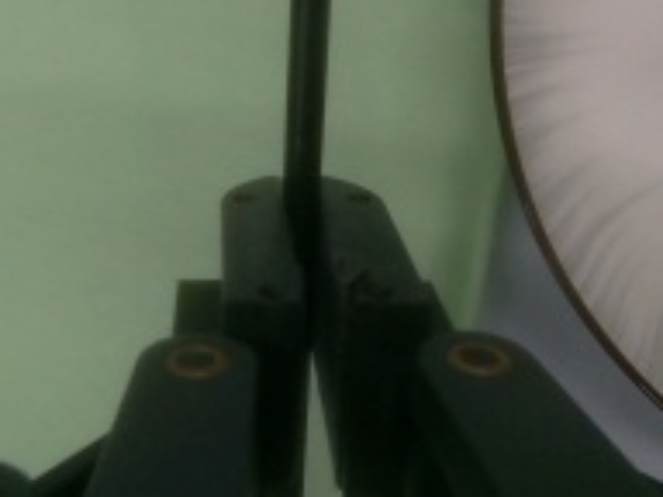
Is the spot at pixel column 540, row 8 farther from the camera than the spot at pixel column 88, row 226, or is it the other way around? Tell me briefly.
The spot at pixel column 88, row 226 is more distant.
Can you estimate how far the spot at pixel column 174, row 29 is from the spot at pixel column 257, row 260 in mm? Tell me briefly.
That's roughly 86 mm.
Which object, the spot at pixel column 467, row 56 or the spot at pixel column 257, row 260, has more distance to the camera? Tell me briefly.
I think the spot at pixel column 467, row 56.
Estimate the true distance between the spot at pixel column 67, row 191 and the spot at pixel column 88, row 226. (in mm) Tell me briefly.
Best guess: 9 mm.
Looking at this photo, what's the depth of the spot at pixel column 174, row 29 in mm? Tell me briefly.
It's about 151 mm away.
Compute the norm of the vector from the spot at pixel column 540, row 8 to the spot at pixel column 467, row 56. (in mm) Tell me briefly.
That's roughly 21 mm.
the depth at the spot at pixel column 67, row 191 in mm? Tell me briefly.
I'd estimate 165 mm.
